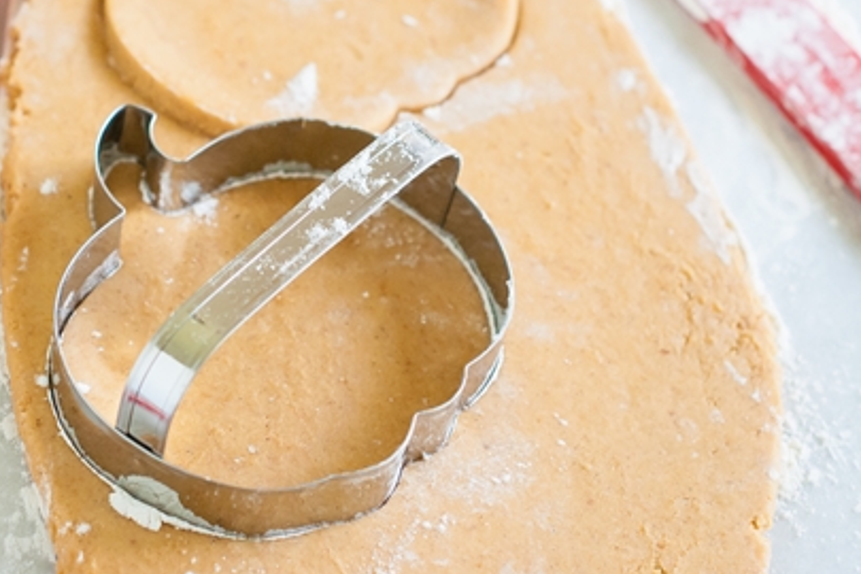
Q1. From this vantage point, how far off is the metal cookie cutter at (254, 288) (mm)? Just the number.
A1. 335

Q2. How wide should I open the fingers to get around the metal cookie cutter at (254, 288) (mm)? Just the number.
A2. 82

